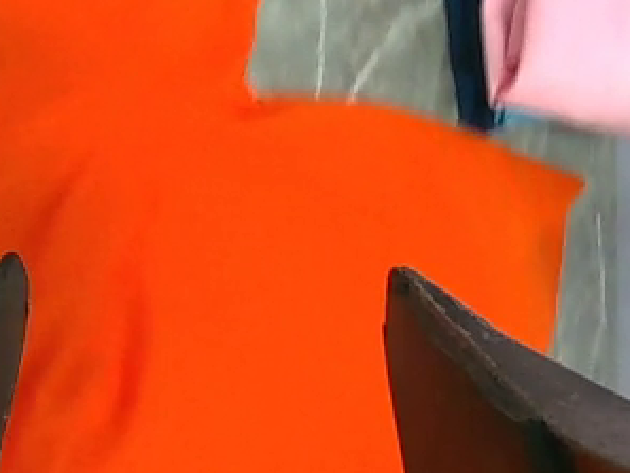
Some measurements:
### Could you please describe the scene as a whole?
A large piece of vivid orange-red cloth, possibly a garment, covers most of a grey surface marked with pale lines. Pink and dark blue items, which appear to be fabric, lie beyond it, and dark gripper fingers enter the view from the lower edges. The image is somewhat blurred.

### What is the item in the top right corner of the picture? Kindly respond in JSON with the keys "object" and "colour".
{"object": "folded item that appears to be fabric", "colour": "pink"}

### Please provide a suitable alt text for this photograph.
A bright piece of orange-red fabric lies on a grey surface, with dark gripper fingers in the foreground.

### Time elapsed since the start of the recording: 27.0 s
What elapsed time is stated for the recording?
27.0 s

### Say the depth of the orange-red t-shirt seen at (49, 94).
30.5 cm

